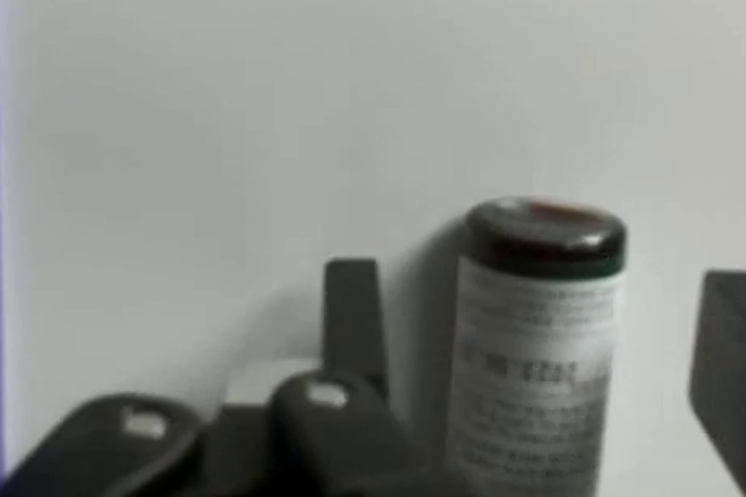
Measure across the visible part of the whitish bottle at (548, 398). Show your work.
Physical size ~ 2.4 cm
Endpoints: (448, 386), (608, 406)
Size in the image = sqrt((608 - 448)**2 + (406 - 386)**2) = 161 px
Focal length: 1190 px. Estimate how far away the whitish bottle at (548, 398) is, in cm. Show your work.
Distance from the camera = focal length * physical size / size in the image = 1190 * 2.4 / 161 = 17.7 cm
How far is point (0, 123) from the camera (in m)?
0.162
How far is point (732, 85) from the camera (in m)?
0.196
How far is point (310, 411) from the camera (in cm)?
12.3
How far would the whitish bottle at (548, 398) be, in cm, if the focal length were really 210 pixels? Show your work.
Distance from the camera = focal length * physical size / size in the image = 210 * 2.4 / 161 = 3.1 cm
